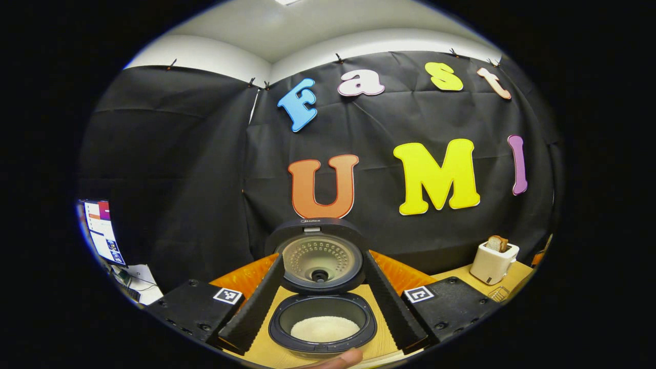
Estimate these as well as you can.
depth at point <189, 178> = 563 mm.
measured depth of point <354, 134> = 641 mm.
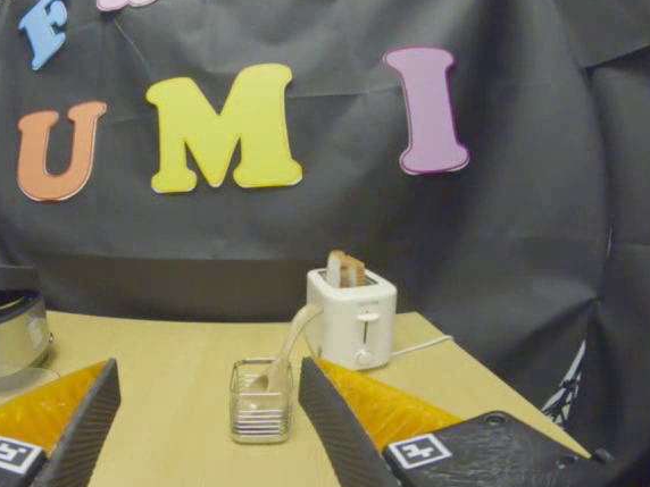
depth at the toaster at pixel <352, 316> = 554 mm.
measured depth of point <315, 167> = 777 mm.
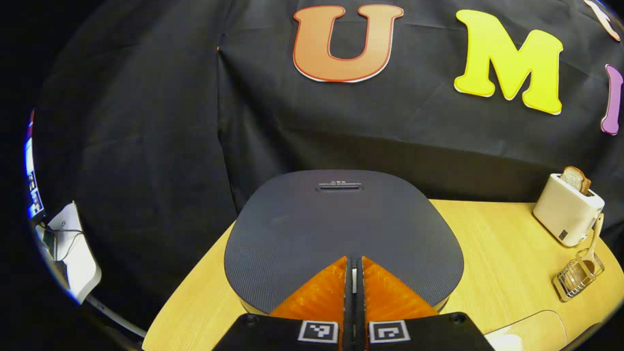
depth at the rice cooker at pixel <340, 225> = 192 mm.
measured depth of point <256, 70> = 573 mm.
